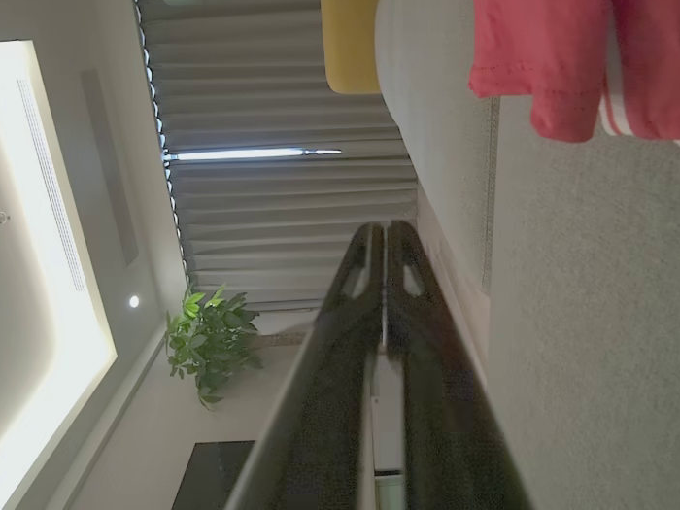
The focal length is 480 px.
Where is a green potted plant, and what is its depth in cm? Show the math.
Location: (209, 336)
Endpoints: (170, 373), (250, 311)
Span in the image = √((250 - 170)² + (373 - 311)²) = 101 px
Actual span ≈ 70.6 cm
Distance from the camera = focal length · actual span / span in the image = 480 · 70.6 / 101 = 335.5 cm
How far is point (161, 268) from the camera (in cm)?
403.7
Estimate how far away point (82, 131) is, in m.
3.167
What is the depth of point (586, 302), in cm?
23.2
